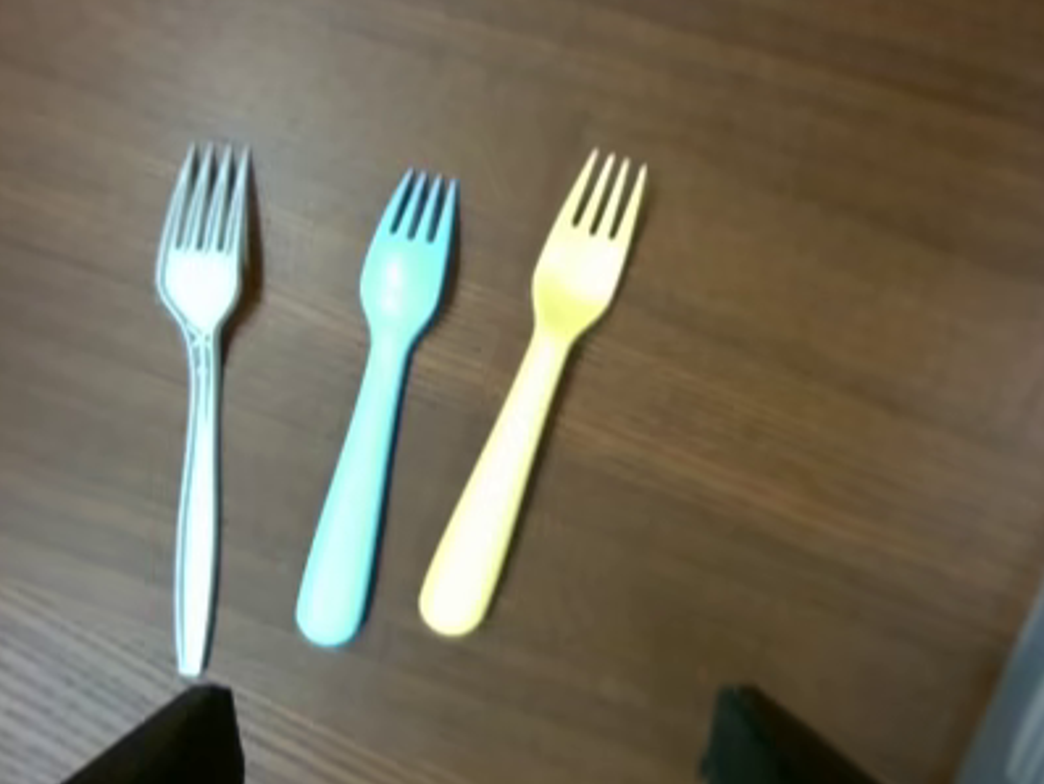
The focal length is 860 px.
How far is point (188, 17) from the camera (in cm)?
28.5
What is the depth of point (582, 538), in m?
0.281
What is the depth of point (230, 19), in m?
0.283
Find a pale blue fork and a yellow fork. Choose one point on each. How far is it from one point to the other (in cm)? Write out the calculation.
Pale blue fork: pixel (403, 280), depth ≈ 27.3 cm
Yellow fork: pixel (577, 274), depth ≈ 27.3 cm
Gap across the image ≈ 5.5 cm
Depth gap = 27.3 - 27.3 = 0.0 cm
Straight-line distance = sqrt(gap across the image^2 + depth gap^2) = sqrt(5.5^2 + 0.0^2) = 5.5 cm
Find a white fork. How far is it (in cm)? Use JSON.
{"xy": [203, 240], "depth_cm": 27.9}
